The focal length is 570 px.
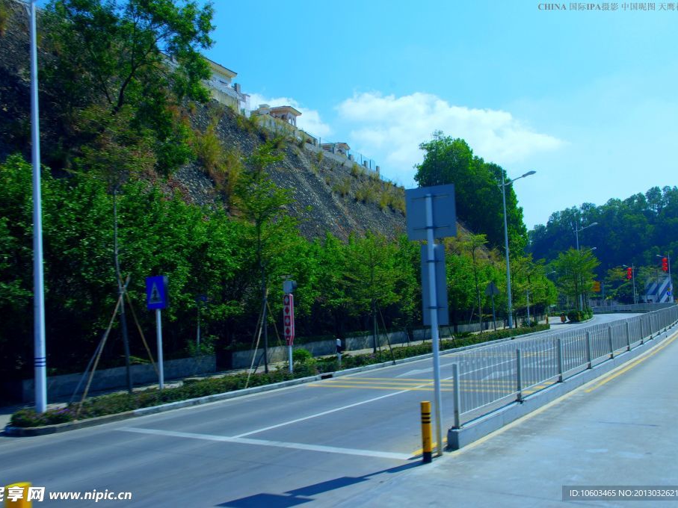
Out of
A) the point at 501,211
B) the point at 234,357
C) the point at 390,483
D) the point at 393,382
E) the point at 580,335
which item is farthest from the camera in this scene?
the point at 501,211

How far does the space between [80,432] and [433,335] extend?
8.08 meters

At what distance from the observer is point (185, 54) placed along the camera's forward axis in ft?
83.6

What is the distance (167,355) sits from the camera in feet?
68.6

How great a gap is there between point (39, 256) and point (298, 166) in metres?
33.8

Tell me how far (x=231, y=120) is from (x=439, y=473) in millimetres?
38289

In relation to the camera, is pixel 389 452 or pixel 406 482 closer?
pixel 406 482

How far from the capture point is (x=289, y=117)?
2826 inches

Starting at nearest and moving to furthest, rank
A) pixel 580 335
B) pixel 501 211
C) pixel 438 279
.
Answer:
pixel 438 279
pixel 580 335
pixel 501 211

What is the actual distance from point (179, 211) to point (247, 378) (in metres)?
6.94

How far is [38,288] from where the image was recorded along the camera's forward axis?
42.6 ft

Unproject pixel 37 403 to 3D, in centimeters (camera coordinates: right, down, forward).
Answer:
(-667, 330, 1285)

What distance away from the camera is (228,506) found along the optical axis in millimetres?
6341

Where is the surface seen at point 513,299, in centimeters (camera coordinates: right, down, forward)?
(1386, 364, 4484)

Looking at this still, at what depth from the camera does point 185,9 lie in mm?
24591

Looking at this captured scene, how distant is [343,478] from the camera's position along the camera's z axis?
7216 mm

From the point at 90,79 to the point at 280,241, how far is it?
13455mm

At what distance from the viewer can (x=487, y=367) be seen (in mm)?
9451

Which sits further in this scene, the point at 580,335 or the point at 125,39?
the point at 125,39

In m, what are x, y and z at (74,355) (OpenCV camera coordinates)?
(-8.53, 3.29, 18.70)

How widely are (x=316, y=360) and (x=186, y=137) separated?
12588 mm

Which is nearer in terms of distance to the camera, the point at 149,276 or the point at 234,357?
the point at 149,276

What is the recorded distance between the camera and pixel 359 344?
31542 mm
